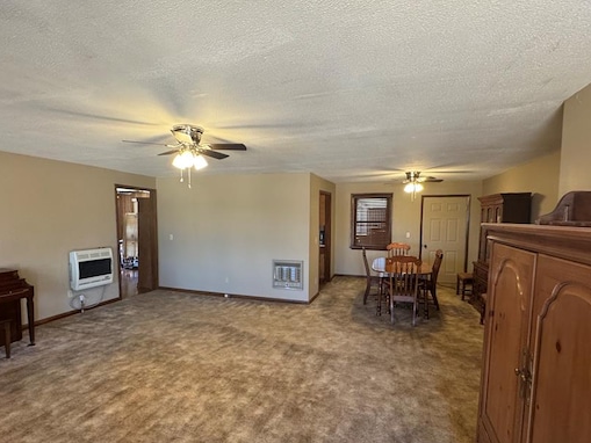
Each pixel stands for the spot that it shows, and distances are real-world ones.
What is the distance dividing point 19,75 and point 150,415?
243 centimetres

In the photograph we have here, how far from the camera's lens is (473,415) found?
240 cm

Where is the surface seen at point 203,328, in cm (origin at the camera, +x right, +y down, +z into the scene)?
(-126, 149, 424)

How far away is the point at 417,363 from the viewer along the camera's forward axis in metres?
3.26

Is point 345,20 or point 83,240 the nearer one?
point 345,20

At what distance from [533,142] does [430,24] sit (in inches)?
105

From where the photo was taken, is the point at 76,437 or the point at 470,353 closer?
the point at 76,437

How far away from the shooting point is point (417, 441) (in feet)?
6.94

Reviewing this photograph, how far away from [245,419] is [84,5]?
260 centimetres

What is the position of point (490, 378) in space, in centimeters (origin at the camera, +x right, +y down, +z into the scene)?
(95, 77, 149)

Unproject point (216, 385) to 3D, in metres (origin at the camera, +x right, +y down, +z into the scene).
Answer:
(-0.72, 1.51, 2.78)

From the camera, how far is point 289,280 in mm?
5573

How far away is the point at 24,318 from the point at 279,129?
422 centimetres

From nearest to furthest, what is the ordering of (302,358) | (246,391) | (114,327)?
(246,391), (302,358), (114,327)

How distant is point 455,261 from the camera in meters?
7.00

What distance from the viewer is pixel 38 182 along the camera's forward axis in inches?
171

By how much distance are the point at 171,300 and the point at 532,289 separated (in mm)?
5600

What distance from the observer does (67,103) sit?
7.34ft

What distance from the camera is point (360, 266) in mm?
7695

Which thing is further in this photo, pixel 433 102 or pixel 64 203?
pixel 64 203

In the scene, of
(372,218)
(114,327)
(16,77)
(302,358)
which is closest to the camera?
(16,77)

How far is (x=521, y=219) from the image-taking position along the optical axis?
13.8 feet

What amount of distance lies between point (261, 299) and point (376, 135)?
3.75 m
